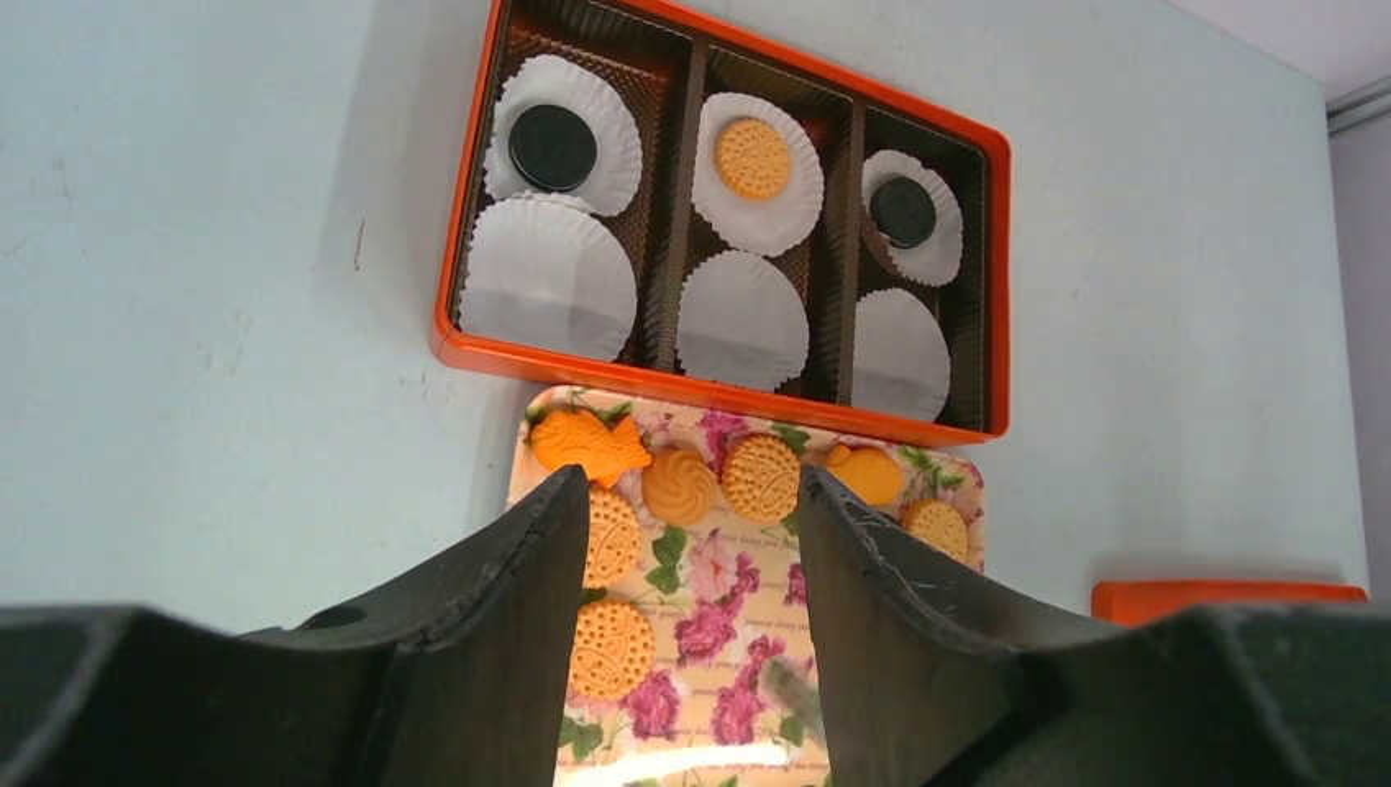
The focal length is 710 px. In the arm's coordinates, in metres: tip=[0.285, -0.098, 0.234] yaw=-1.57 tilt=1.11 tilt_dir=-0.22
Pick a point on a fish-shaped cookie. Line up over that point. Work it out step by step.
Fish-shaped cookie: at (571, 438)
Where the gripper would land: (519, 507)
Gap right in the picture ~ 0.020 m
Gap up in the picture ~ 0.033 m
Picture right, in the arm's axes = (cos(yaw), sin(yaw)) = (cos(-1.57), sin(-1.57)) = (0.001, -1.000)
Picture up, in the arm's axes = (-sin(yaw), cos(yaw)) = (1.000, 0.001)
Move = gap right * picture right + gap up * picture up = 0.020 * (0.001, -1.000) + 0.033 * (1.000, 0.001) = (0.033, -0.020) m
Goal = tip + move = (0.285, -0.098) + (0.033, -0.020) = (0.318, -0.118) m
Distance to move = sqrt(0.033**2 + (-0.020)**2) = 0.039 m
Lined up already (within 0.02 m)? 0.039 >= 0.02, so no
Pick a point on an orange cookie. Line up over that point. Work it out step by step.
Orange cookie: at (615, 643)
Where the gripper would land: (519, 507)
Gap right in the picture ~ 0.047 m
Gap up in the picture ~ -0.066 m
Picture right, in the arm's axes = (cos(yaw), sin(yaw)) = (cos(-1.57), sin(-1.57)) = (0.001, -1.000)
Picture up, in the arm's axes = (-sin(yaw), cos(yaw)) = (1.000, 0.001)
Move = gap right * picture right + gap up * picture up = 0.047 * (0.001, -1.000) + (-0.066) * (1.000, 0.001) = (-0.066, -0.047) m
Goal = tip + move = (0.285, -0.098) + (-0.066, -0.047) = (0.219, -0.145) m
Distance to move = sqrt((-0.066)**2 + (-0.047)**2) = 0.081 m
Lined up already (within 0.02 m)? 0.081 >= 0.02, so no
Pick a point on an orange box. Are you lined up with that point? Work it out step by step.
Orange box: at (668, 53)
Where the gripper would land: (519, 507)
Gap right in the picture ~ 0.064 m
Gap up in the picture ~ 0.247 m
Picture right, in the arm's axes = (cos(yaw), sin(yaw)) = (cos(-1.57), sin(-1.57)) = (0.001, -1.000)
Picture up, in the arm's axes = (-sin(yaw), cos(yaw)) = (1.000, 0.001)
Move = gap right * picture right + gap up * picture up = 0.064 * (0.001, -1.000) + 0.247 * (1.000, 0.001) = (0.247, -0.064) m
Goal = tip + move = (0.285, -0.098) + (0.247, -0.064) = (0.532, -0.162) m
Distance to move = sqrt(0.247**2 + (-0.064)**2) = 0.255 m
Lined up (within 0.02 m)? 0.255 >= 0.02, so no
